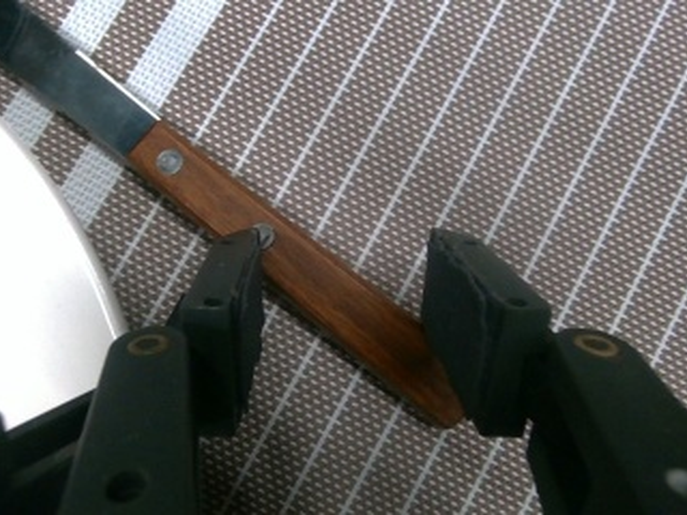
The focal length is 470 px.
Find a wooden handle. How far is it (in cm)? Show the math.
Position in the image: (335, 299)
Edge pixels: (287, 295), (325, 251)
Span in the image = √((325 - 287)² + (295 - 251)²) = 58 px
True span ≈ 1.4 cm
Depth = focal length × true span / span in the image = 470 × 1.4 / 58 = 11.3 cm
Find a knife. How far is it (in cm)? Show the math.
Position in the image: (361, 320)
Edge pixels: (191, 216), (227, 173)
Span in the image = √((227 - 191)² + (216 - 173)²) = 56 px
True span ≈ 1.3 cm
Depth = focal length × true span / span in the image = 470 × 1.3 / 56 = 10.9 cm
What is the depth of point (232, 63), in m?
0.12
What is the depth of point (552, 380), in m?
0.06
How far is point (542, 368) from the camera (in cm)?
6.7
